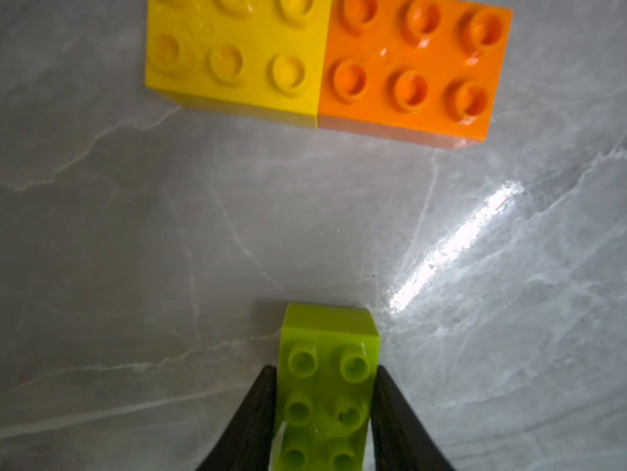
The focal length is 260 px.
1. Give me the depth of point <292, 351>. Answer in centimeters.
Relative to the camera, point <292, 351> sits at a depth of 8.2 cm.
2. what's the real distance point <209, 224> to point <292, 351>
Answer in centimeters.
The Euclidean distance from point <209, 224> to point <292, 351> measures 5.2 cm.
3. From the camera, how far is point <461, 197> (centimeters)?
From where the picture was taken, point <461, 197> is about 9.4 cm away.
